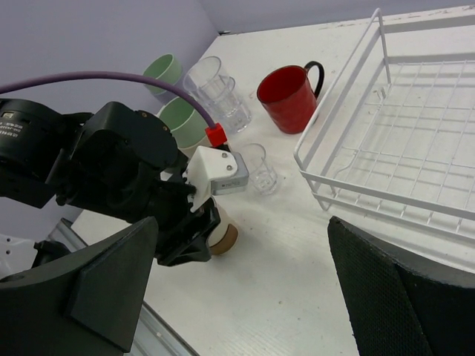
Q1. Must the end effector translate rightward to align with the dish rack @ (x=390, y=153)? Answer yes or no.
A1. Yes.

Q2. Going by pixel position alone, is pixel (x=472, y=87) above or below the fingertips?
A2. In the image, pixel (x=472, y=87) is above the fingertips.

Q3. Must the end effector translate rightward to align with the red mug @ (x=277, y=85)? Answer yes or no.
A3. Yes.

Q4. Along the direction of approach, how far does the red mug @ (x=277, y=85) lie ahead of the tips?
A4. Around 38.9cm to go.

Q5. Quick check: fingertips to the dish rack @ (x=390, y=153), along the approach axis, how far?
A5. About 21.5cm along the axis.

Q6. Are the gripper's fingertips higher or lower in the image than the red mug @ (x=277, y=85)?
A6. The gripper's fingertips are lower in the image.

